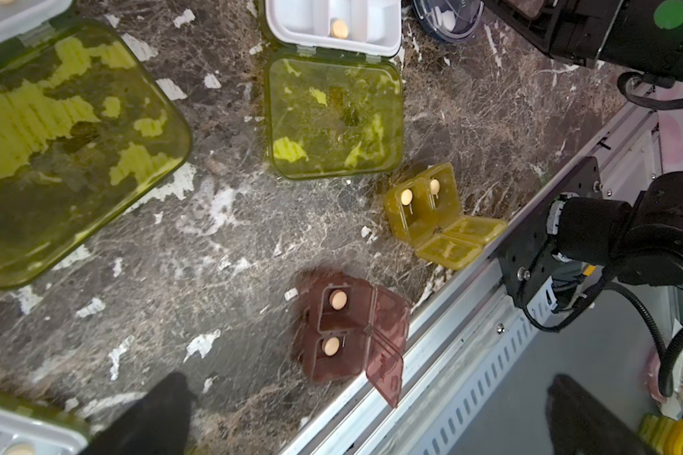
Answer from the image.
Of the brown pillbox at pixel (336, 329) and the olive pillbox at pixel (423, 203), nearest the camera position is the brown pillbox.
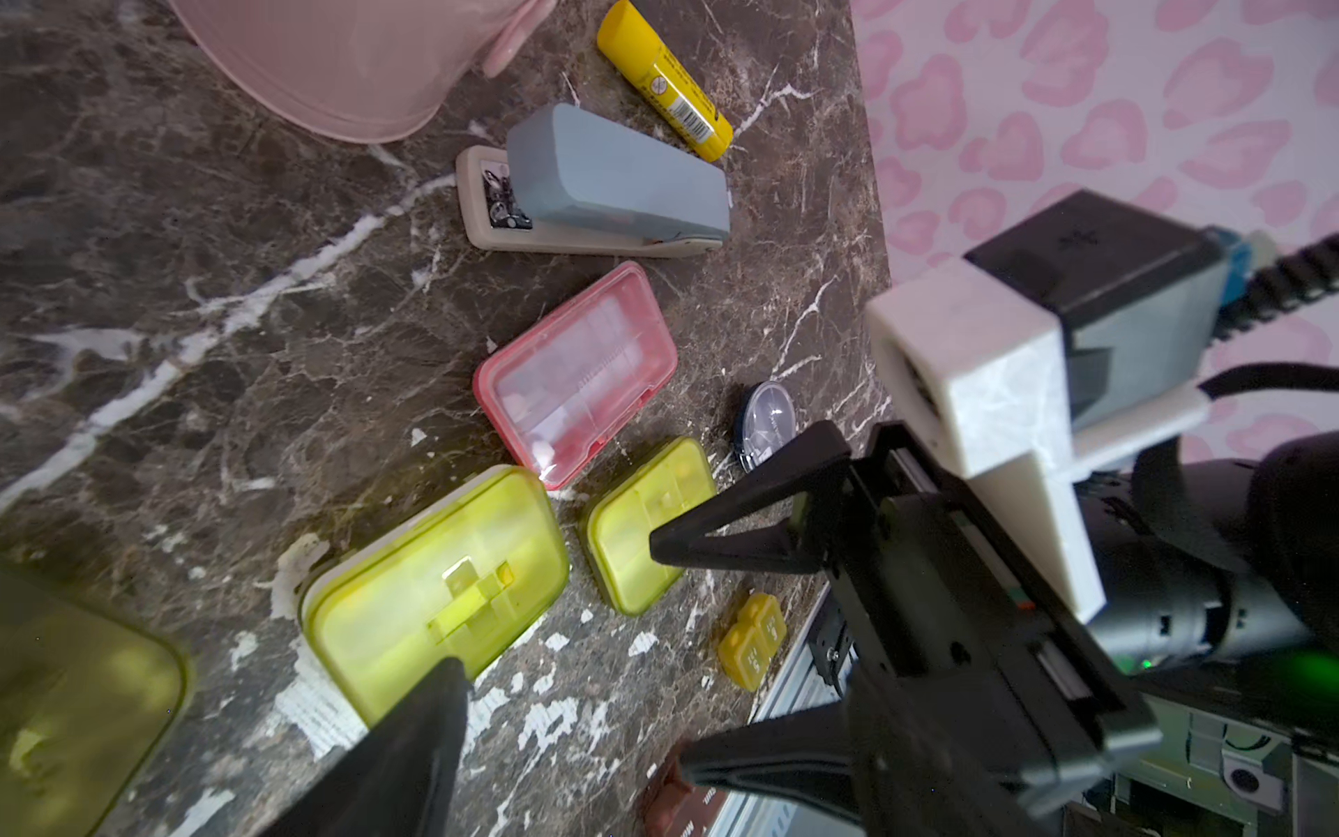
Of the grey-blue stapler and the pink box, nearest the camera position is the grey-blue stapler.
